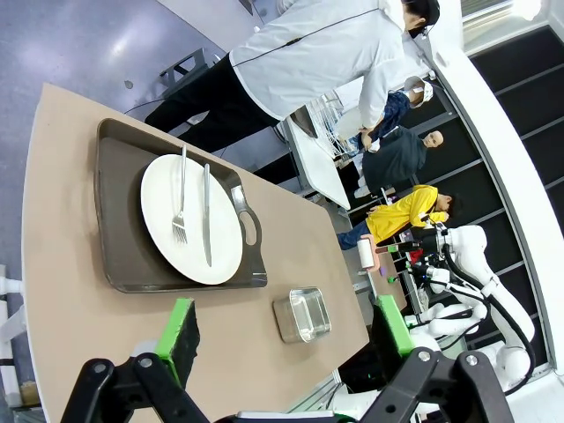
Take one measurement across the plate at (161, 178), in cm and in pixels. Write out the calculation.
Real size ≈ 25.3 cm
Edge pixels: (152, 161), (230, 278)
Size in the image = √((230 − 152)² + (278 − 161)²) = 141 px
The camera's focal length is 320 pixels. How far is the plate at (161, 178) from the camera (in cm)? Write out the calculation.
Distance = focal length × real size / size in the image = 320 × 25.3 / 141 = 57.4 cm
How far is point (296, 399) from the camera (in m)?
0.624
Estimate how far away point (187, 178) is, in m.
0.589
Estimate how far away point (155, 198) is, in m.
0.500
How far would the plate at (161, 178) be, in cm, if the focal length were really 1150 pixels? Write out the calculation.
Distance = focal length × real size / size in the image = 1150 × 25.3 / 141 = 206.3 cm
